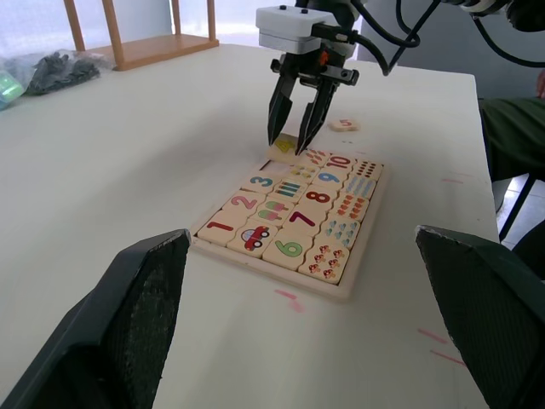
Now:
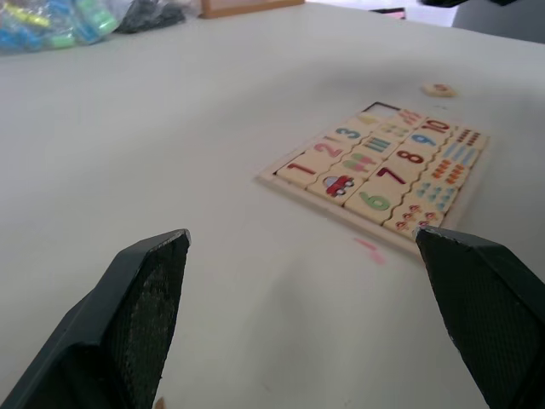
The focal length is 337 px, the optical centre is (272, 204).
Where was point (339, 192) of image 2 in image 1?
[256, 245]
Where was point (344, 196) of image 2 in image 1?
[261, 248]
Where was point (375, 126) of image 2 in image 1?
[286, 170]
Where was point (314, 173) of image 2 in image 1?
[232, 229]
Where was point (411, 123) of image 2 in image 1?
[317, 162]
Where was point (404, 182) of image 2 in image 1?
[313, 224]
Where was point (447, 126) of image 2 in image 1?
[348, 161]
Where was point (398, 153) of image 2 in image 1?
[308, 195]
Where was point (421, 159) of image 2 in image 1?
[327, 198]
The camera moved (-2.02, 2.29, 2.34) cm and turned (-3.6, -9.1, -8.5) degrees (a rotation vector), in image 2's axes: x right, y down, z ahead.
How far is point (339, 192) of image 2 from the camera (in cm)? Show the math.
Same point in image 1: (256, 245)
Lens distortion: small
Without the rotation = (256, 245) rotated by (3.6, 9.1, 8.5) degrees = (305, 225)
Shift in x = 305 - 339 = -34 px
Pixels from centre = 305 - 272 = 33 px
Depth = (focal length × move right - pixels from centre × move ahead) / shift = (337 × (-2.02) - 33 × 2.34) / (-34) = (-680.74 - 77.22) / (-34) = -757.96 / (-34) = 22.3 cm
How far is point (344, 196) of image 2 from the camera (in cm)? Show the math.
Same point in image 1: (261, 248)
Lens distortion: small
Without the rotation = (261, 248) rotated by (3.6, 9.1, 8.5) degrees = (310, 229)
Shift in x = 310 - 344 = -34 px
Pixels from centre = 310 - 272 = 38 px
Depth = (focal length × move right - pixels from centre × move ahead) / shift = (337 × (-2.02) - 38 × 2.34) / (-34) = (-680.74 - 88.92) / (-34) = -769.66 / (-34) = 22.6 cm
